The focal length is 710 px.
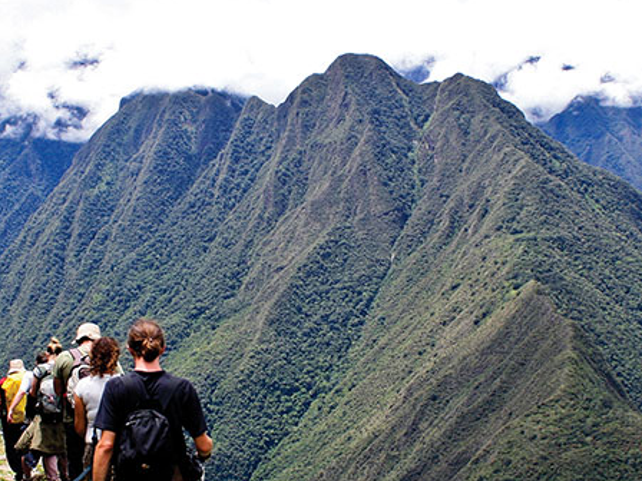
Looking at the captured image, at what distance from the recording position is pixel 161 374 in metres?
6.42

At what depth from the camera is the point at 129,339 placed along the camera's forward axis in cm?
619

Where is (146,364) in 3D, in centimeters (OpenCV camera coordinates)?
(-159, 113, 636)

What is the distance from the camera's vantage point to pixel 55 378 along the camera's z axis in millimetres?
10189

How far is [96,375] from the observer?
8.75 metres

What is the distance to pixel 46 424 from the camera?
10979 mm

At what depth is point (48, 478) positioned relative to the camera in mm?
12252

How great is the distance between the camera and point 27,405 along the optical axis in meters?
11.5

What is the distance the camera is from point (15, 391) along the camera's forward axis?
12488 millimetres

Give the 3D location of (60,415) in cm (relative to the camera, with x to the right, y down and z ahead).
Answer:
(-412, 278, 1094)

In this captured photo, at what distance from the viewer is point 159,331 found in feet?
20.7
